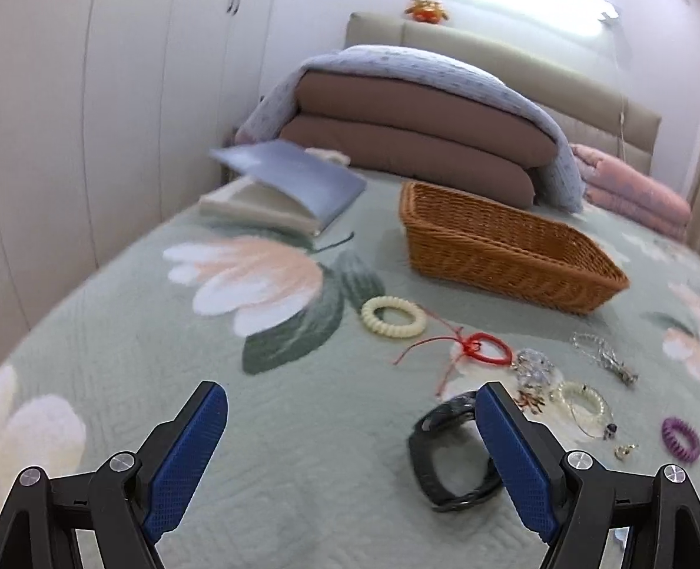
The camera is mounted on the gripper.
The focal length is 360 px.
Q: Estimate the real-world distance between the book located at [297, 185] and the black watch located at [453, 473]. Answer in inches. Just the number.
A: 15.3
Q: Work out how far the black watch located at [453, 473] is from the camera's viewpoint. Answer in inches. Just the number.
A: 7.3
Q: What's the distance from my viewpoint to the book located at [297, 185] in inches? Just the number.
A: 18.1
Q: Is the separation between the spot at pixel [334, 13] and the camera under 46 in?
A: no
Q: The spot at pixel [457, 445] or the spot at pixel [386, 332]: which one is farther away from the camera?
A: spot at pixel [386, 332]
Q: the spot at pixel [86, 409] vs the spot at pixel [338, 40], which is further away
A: spot at pixel [338, 40]
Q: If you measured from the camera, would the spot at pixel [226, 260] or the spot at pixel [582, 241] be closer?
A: spot at pixel [226, 260]
